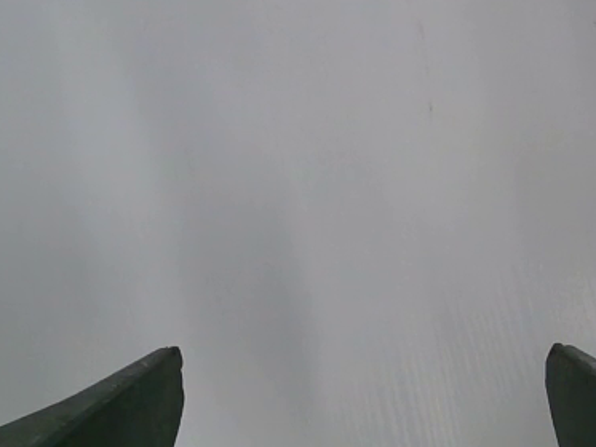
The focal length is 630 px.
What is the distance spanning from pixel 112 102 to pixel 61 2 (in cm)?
5.6

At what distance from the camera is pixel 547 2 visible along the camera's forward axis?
29.3 cm

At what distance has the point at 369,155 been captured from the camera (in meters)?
0.29

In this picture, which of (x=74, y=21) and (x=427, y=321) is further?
(x=74, y=21)

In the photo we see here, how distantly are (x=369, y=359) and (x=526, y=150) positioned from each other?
12.2 cm

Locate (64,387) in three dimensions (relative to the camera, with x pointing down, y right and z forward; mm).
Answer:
(77, -109, 299)

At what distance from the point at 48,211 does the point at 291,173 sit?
0.384ft

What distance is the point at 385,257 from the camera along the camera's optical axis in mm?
287

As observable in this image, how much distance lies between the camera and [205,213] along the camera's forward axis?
11.88 inches

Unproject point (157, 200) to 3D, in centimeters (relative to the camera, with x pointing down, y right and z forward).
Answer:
(-1.0, -6.5, 30.6)

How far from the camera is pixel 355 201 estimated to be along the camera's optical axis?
0.960 ft

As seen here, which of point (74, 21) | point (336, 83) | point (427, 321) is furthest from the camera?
point (74, 21)

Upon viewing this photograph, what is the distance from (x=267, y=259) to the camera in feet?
0.97

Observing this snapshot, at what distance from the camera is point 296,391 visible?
0.932 ft

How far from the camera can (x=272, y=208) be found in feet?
0.98

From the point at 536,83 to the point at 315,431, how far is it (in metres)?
0.19

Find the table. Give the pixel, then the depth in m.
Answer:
(382, 139), 0.295 m

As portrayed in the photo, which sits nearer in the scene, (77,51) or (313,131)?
(313,131)
